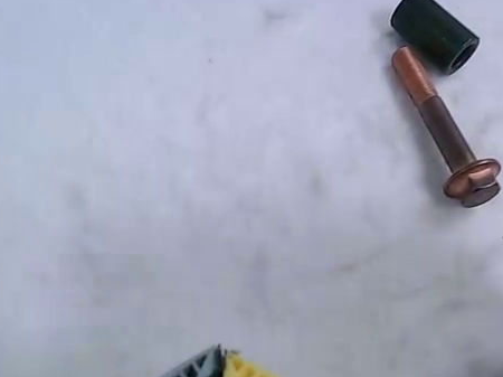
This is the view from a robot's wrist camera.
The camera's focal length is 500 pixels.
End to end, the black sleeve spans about 0.036 m.
